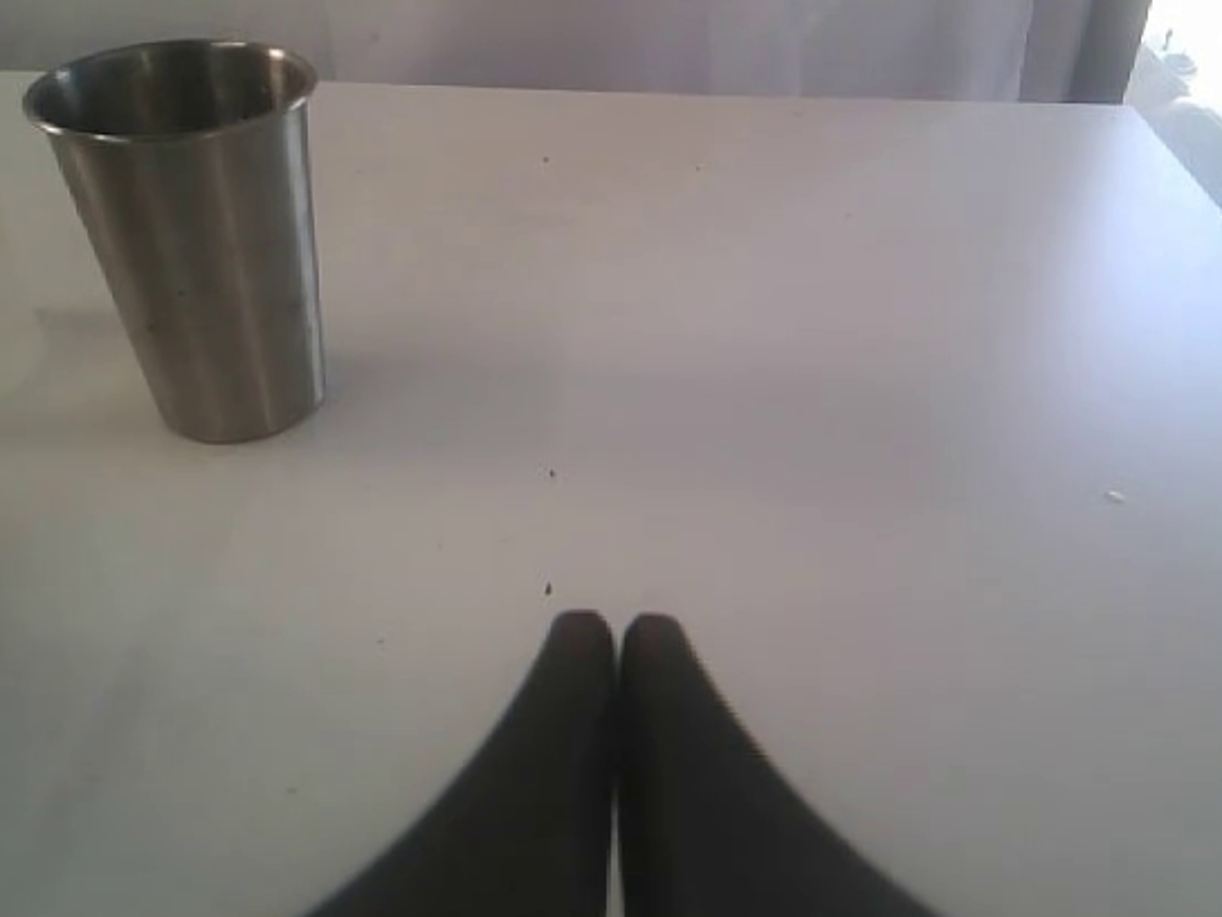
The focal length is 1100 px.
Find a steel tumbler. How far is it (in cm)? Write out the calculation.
Location: (219, 344)
Opposite edges: (169, 41), (180, 432)
Size in the image = sqrt((180 - 169)**2 + (432 - 41)**2) = 391 px
Real size ~ 13.8 cm
Distance from the camera = focal length * real size / size in the image = 1100 * 13.8 / 391 = 38.8 cm
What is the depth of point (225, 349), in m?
0.386
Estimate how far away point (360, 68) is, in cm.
75.9
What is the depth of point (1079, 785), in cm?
29.4
